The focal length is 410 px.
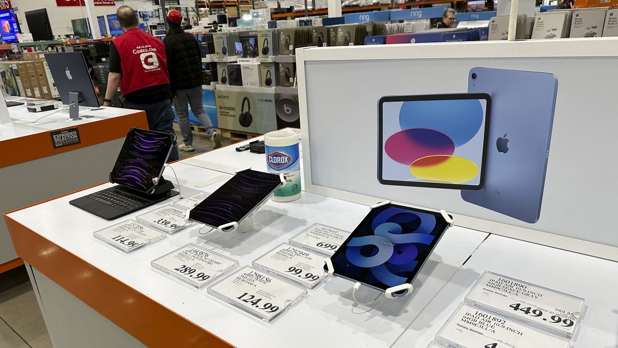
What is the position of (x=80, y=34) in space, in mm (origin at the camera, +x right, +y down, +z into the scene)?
(-4139, -2517, 7398)

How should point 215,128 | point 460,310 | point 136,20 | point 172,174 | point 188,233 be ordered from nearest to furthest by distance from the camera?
point 460,310
point 188,233
point 172,174
point 136,20
point 215,128

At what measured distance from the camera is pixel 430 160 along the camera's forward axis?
3.38 ft

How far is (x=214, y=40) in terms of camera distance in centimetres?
487

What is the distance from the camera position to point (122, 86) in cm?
355

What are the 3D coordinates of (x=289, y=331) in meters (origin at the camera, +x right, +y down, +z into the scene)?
(-0.03, 0.28, 0.73)

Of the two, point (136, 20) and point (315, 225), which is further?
point (136, 20)

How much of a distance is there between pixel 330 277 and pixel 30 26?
27.3ft

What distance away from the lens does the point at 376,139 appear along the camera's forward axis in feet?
3.75

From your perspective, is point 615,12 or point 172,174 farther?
point 615,12

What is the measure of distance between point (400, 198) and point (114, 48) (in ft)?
10.2

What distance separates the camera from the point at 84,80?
2.78 m

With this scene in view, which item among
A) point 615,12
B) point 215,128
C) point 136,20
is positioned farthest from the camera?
point 215,128

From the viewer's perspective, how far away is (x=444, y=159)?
1014mm

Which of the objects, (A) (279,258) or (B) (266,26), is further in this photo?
(B) (266,26)

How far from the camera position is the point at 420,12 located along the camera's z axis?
568 centimetres

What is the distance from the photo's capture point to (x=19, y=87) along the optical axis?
16.9 ft

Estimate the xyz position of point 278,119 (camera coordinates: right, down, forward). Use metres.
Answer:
(-0.34, -0.61, 4.58)

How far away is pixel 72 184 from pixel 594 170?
9.11ft

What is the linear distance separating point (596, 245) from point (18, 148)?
8.87ft

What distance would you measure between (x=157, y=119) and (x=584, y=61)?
3555 millimetres

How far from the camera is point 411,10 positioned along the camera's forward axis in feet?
18.6

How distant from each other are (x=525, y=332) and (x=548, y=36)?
2.50 metres
